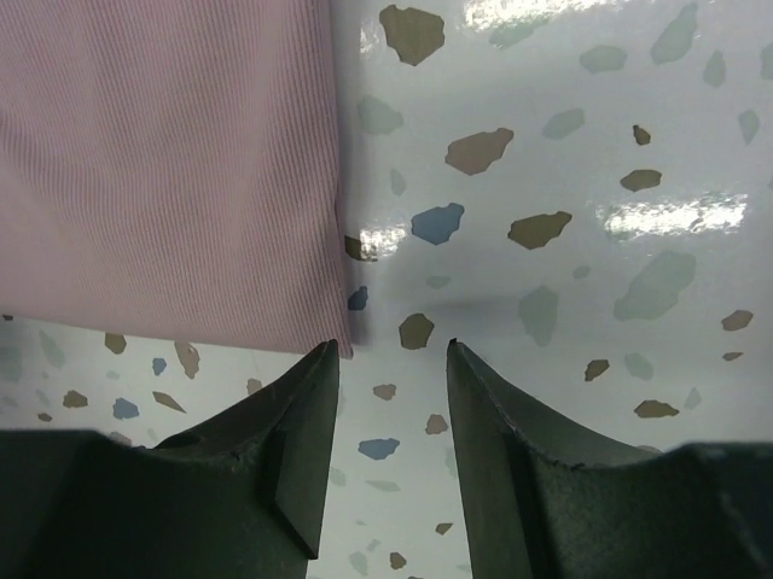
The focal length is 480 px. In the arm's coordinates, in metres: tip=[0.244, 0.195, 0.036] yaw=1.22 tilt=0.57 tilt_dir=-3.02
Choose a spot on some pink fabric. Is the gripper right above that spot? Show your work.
Pink fabric: pixel (170, 139)
Going straight down, the gripper lands at: (413, 319)
Error right in the image ≈ -0.090 m
Error up in the image ≈ 0.062 m
Image right, in the arm's axes = (cos(yaw), sin(yaw)) = (cos(1.22), sin(1.22)) = (0.344, 0.939)
Image up, in the arm's axes = (-sin(yaw), cos(yaw)) = (-0.939, 0.344)
Move = error right × image right + error up × image up = -0.090 × (0.344, 0.939) + 0.062 × (-0.939, 0.344) = (-0.089, -0.063) m
New position = tip + move = (0.244, 0.195) + (-0.089, -0.063) = (0.155, 0.132) m
Length of the move = √((-0.089)² + (-0.063)²) = 0.109 m
Lined up (within 0.02 m)? 0.109 ≥ 0.02, so no
